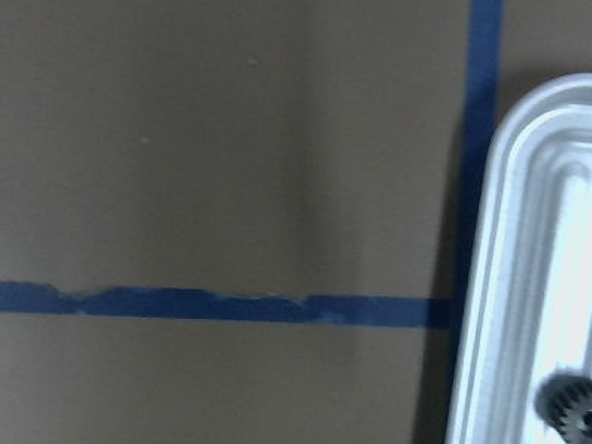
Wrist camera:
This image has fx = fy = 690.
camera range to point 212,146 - 0.216 m
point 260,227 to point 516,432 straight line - 0.106 m
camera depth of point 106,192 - 0.221 m
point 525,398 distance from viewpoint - 0.213 m
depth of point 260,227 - 0.218 m
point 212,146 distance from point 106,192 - 0.036 m
